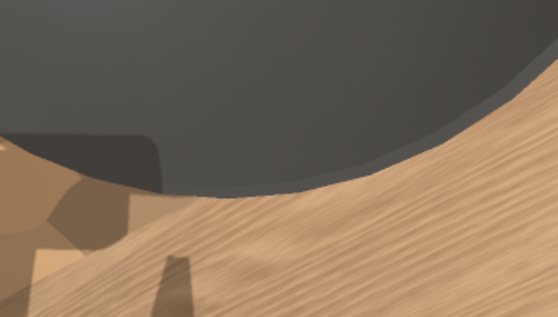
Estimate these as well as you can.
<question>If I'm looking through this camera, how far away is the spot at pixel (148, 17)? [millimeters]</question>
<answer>215 mm.</answer>
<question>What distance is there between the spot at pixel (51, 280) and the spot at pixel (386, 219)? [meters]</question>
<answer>0.124 m.</answer>
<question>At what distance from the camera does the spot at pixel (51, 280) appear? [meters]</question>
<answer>0.294 m.</answer>
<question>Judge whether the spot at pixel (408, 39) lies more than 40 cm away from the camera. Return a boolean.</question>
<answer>False</answer>
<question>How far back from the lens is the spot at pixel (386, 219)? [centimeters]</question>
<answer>25.8 cm.</answer>
